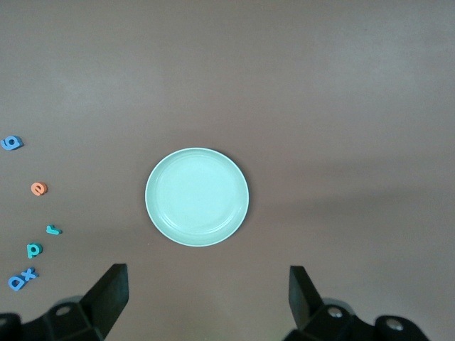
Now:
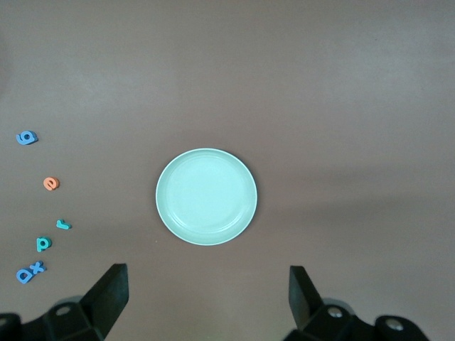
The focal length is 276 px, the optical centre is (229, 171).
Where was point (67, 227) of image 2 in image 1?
[57, 233]
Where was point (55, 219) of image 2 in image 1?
[45, 225]
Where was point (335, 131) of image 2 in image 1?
[327, 125]
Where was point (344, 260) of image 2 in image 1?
[341, 257]
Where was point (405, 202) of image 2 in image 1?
[401, 195]
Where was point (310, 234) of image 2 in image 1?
[305, 232]
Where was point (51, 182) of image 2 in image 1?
[39, 187]
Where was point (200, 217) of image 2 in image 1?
[192, 217]
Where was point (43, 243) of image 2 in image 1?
[33, 249]
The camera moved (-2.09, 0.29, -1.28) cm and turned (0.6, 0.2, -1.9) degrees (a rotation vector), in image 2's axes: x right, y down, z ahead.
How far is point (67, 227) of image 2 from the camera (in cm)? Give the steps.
In image 1: (57, 233)
Lens distortion: small
Corrected for the turn = (57, 233) rotated by (-0.6, -0.2, 1.9) degrees = (53, 230)
Parallax in x = 53 - 67 = -14 px
Pixels from centre = 53 - 229 = -176 px
Depth = (focal length * move right - pixels from centre * move ahead) / parallax = (276 * (-2.09) - (-176) * (-1.28)) / (-14) = (-576.84 - 225.28) / (-14) = -802.12 / (-14) = 57.3 cm
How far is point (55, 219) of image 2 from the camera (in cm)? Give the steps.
In image 1: (45, 225)
Lens distortion: small
Corrected for the turn = (45, 225) rotated by (-0.6, -0.2, 1.9) degrees = (41, 222)
Parallax in x = 41 - 55 = -14 px
Pixels from centre = 41 - 229 = -188 px
Depth = (focal length * move right - pixels from centre * move ahead) / parallax = (276 * (-2.09) - (-188) * (-1.28)) / (-14) = (-576.84 - 240.64) / (-14) = -817.48 / (-14) = 58.4 cm
